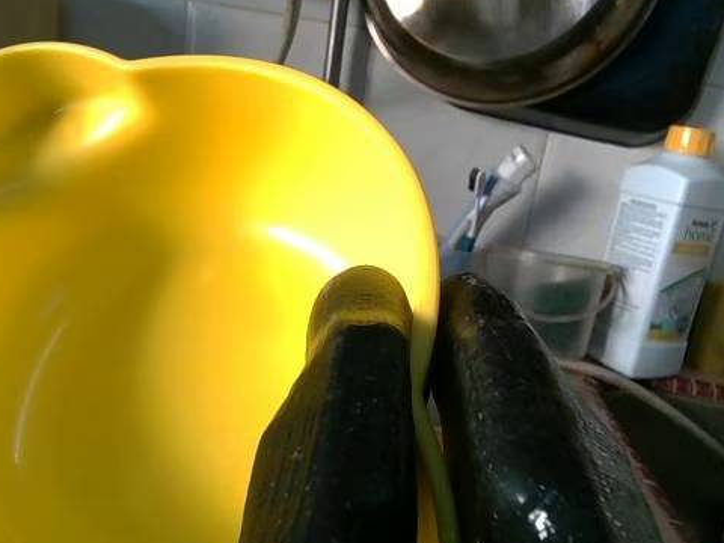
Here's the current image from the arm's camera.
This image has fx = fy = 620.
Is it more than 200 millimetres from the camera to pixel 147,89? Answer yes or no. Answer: no
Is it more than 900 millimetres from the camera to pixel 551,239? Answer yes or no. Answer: no
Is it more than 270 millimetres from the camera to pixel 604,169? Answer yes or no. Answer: yes
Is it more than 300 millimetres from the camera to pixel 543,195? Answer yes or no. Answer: yes
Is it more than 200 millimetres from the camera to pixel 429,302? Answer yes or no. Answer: no
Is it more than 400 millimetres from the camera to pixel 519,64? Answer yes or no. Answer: yes
